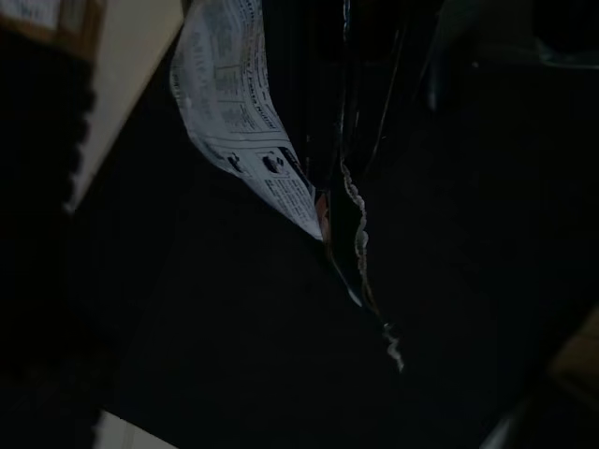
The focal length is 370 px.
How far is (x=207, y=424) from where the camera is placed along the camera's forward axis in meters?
0.777

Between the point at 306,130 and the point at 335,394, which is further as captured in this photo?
the point at 335,394

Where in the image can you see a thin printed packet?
[249,122]

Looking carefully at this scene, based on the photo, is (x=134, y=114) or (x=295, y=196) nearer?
(x=295, y=196)

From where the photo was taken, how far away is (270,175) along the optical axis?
5.98 inches

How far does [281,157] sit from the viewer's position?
14.1 centimetres

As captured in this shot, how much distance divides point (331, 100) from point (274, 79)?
0.013 meters

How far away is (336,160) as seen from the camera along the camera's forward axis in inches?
3.39

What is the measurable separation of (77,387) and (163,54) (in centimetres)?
60.2

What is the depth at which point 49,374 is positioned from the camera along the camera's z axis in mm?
617

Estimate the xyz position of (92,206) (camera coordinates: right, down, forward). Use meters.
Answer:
(-0.329, -0.039, 0.584)

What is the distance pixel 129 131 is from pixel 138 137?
15 millimetres

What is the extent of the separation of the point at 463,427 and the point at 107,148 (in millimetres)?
905

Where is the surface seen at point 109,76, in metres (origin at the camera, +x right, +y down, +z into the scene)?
(-0.252, -0.204, 0.487)

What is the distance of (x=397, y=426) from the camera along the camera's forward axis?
81.3 cm

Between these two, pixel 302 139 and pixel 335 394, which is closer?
pixel 302 139

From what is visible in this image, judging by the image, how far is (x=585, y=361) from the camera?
838 millimetres

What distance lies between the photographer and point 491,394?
0.829 meters
